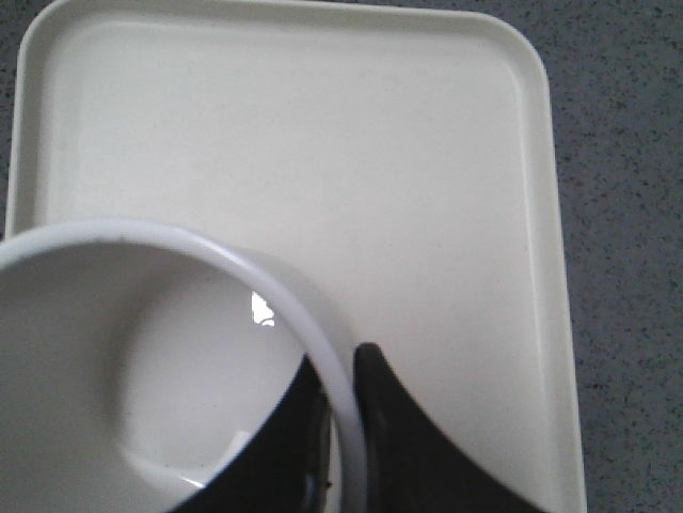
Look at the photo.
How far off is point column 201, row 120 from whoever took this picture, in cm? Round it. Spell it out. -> Twenty-two centimetres.
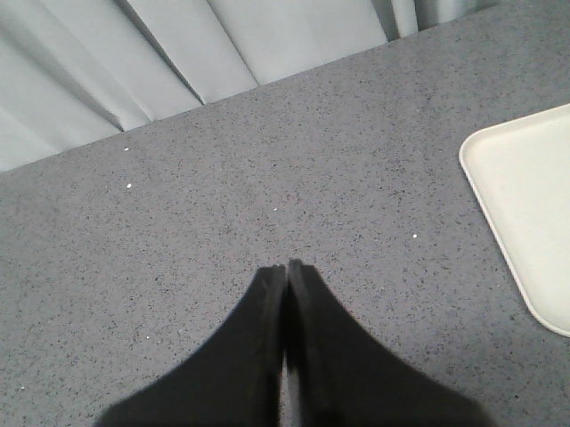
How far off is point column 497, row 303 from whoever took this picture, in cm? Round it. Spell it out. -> Thirty-seven centimetres.
